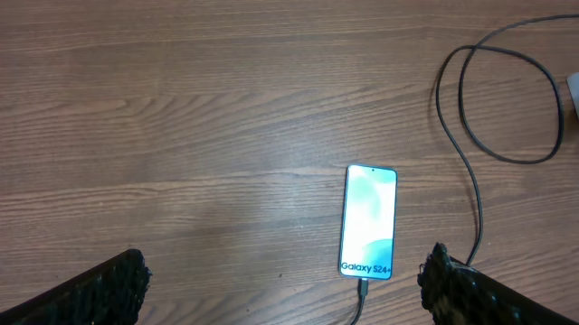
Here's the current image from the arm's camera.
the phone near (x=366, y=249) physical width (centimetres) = 7.4
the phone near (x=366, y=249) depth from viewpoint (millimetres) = 413
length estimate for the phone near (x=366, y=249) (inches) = 6.1
